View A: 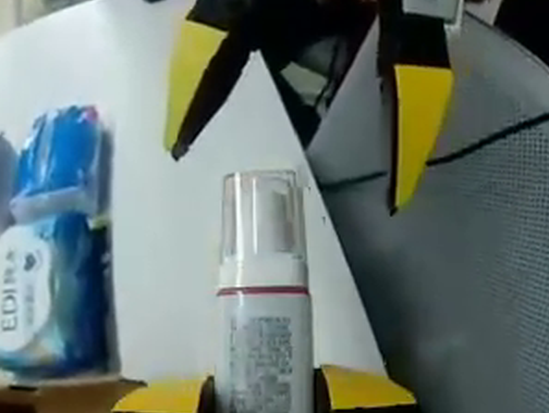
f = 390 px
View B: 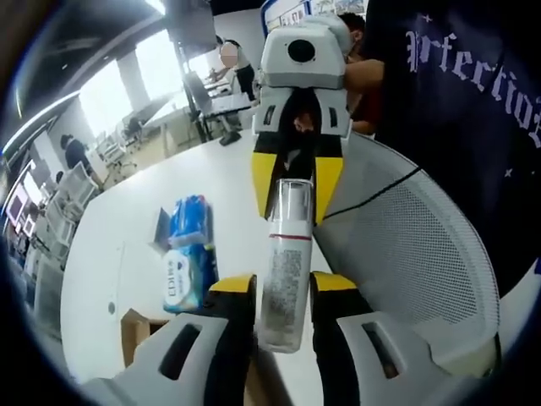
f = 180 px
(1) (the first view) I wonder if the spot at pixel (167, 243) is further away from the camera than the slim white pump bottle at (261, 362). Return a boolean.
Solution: True
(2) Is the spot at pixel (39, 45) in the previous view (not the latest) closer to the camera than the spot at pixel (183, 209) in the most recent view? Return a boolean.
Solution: False
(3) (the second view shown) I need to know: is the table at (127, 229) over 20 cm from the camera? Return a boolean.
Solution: True
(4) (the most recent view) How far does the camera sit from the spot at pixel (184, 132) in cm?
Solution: 217.0 cm
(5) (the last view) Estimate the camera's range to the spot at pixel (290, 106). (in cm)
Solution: 15.4 cm
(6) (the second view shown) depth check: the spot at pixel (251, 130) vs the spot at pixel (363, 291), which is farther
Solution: The spot at pixel (251, 130)
